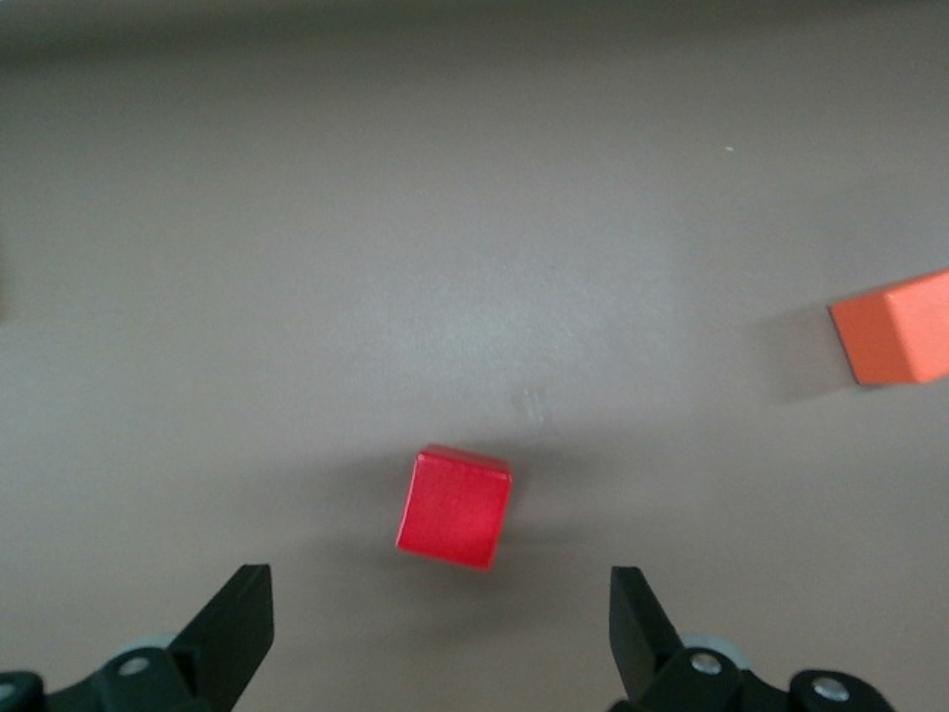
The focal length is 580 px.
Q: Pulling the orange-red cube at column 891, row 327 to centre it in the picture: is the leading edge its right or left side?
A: left
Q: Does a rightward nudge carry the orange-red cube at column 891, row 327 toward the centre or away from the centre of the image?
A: away from the centre
